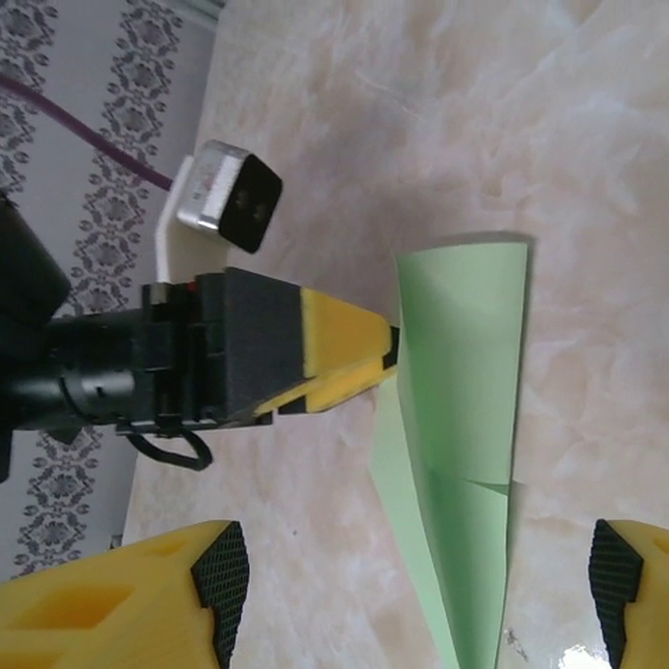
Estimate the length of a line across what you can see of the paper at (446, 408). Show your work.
True size: about 17.2 cm
Edges: (431, 632), (457, 246)
Apparent size = sqrt((457 - 431)^2 + (632 - 246)^2) = 387 px
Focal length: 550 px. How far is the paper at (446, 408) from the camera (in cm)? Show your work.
Depth = focal length * true size / apparent size = 550 * 17.2 / 387 = 24.4 cm
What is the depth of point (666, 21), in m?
0.191
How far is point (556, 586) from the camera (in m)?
0.191
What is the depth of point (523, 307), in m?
0.224
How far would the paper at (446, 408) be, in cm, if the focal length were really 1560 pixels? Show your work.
Depth = focal length * true size / apparent size = 1560 * 17.2 / 387 = 69.3 cm
